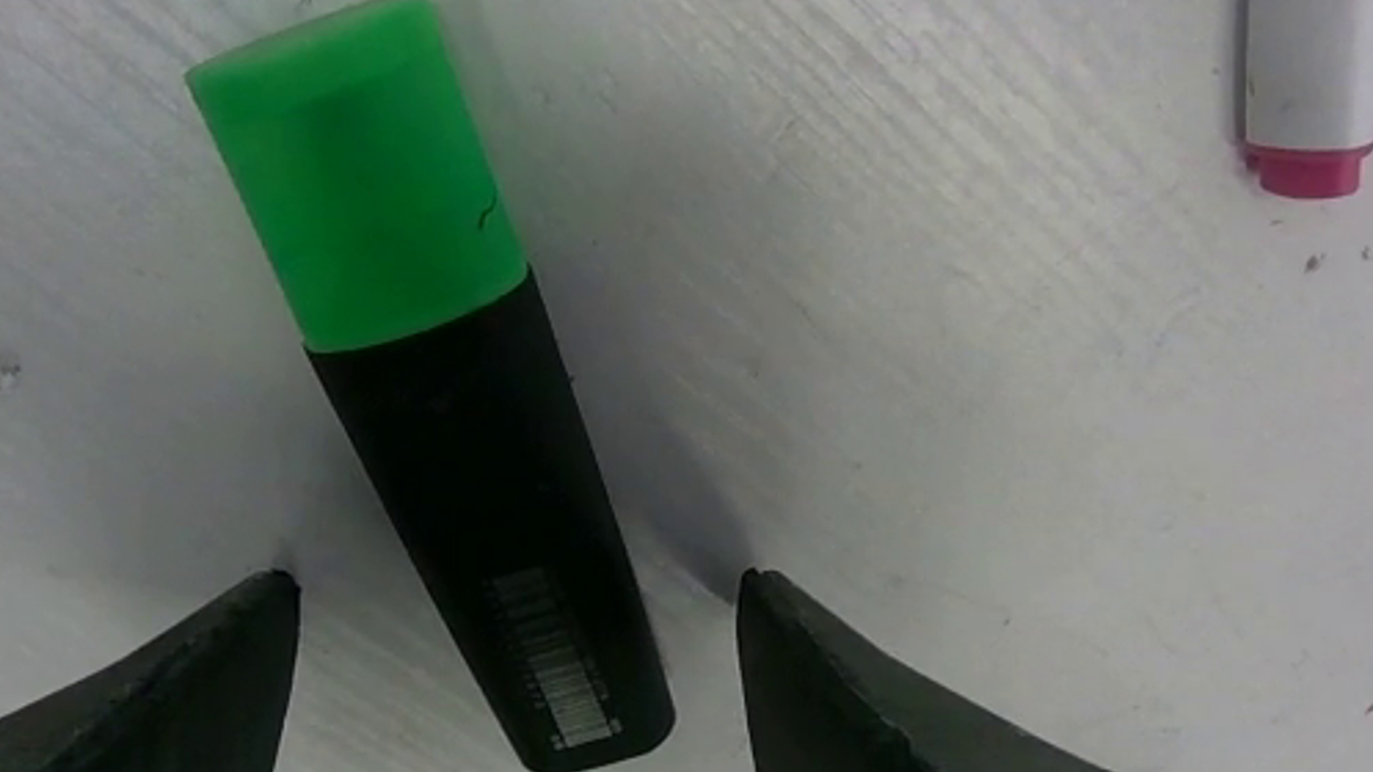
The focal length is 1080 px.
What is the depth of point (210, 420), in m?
0.14
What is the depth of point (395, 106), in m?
0.11
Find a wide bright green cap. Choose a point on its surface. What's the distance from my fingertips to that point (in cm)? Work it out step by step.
Where the fingertips would meet: pixel (527, 602), depth ~ 14.8 cm
Wide bright green cap: pixel (340, 128), depth ~ 10.8 cm
Ahead = object depth - fingertip depth = 10.8 - 14.8 = -4.0 cm
Right of the fingertips ~ -1.7 cm
Down from the fingertips ~ -5.4 cm
Distance = sqrt(ahead**2 + right**2 + down**2) = sqrt((-4.0)**2 + (-1.7)**2 + (-5.4)**2) = 6.9 cm
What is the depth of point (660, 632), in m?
0.16
